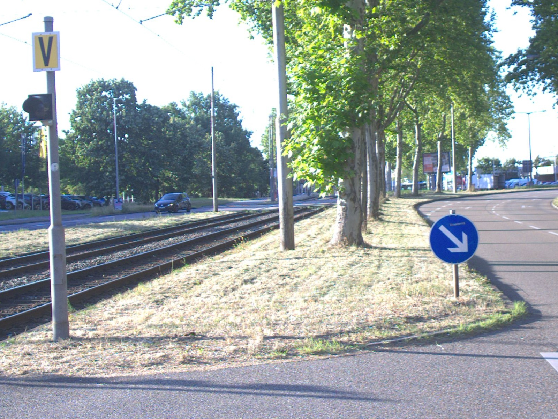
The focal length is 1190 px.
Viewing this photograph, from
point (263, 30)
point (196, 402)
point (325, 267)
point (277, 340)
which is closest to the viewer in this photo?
point (196, 402)

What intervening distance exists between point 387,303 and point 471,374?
16.0 ft

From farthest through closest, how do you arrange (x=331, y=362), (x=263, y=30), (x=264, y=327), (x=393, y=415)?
(x=263, y=30), (x=264, y=327), (x=331, y=362), (x=393, y=415)

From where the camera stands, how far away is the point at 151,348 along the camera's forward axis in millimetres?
11192

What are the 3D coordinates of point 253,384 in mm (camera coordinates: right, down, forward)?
(-199, 1356, 9343)

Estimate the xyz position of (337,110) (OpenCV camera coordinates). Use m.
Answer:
(1.21, -2.03, 24.69)

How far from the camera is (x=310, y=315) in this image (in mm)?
13466

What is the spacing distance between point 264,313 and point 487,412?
6173 mm

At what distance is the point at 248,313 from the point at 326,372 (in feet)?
13.7

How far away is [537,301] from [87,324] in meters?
6.11

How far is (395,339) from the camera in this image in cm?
1149

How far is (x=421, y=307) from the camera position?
45.1 feet

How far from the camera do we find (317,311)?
45.2ft

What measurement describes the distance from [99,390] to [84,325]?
448 centimetres

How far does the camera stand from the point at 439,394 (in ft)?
28.9

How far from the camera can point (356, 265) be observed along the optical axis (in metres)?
20.9

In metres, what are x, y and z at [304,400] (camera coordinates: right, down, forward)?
(0.18, 1.36, 8.60)

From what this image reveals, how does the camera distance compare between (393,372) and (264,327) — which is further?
(264,327)

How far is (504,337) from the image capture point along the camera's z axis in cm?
1210

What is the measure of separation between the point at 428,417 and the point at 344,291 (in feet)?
29.2

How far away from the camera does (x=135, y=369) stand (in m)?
10.2

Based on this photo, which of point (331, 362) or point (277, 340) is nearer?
point (331, 362)
